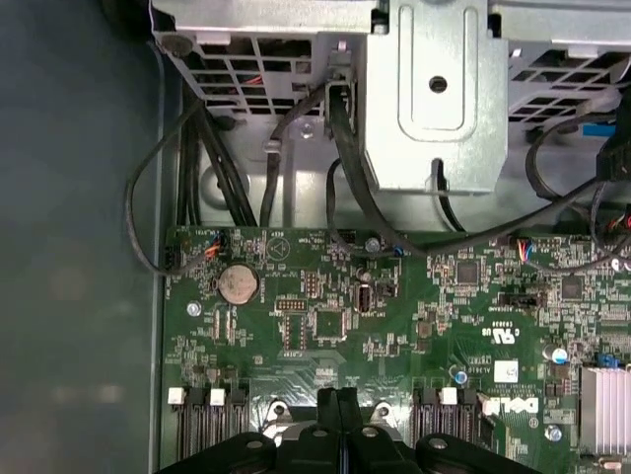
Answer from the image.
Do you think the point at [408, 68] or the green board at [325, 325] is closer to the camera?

the point at [408, 68]

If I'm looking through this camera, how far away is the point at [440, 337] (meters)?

0.212 meters

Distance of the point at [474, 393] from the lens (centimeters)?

19.3 centimeters

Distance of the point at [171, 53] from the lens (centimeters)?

14.9 centimeters

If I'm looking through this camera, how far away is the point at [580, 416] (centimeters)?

21.2 centimeters

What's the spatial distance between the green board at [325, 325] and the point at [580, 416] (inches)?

5.9 inches

